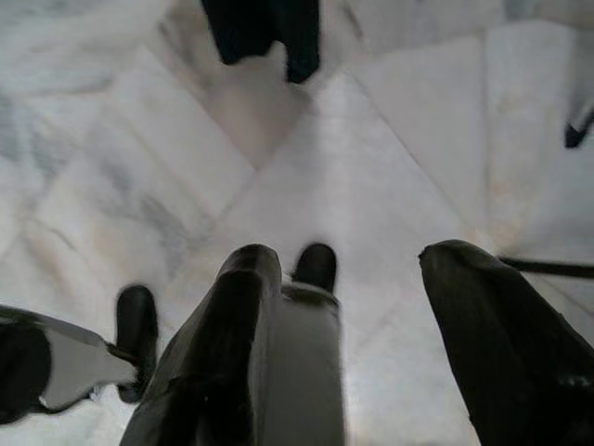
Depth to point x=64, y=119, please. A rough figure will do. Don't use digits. sixty-seven centimetres
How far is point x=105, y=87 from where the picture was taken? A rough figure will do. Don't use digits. sixty-six centimetres
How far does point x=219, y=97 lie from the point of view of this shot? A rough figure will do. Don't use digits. sixty-five centimetres
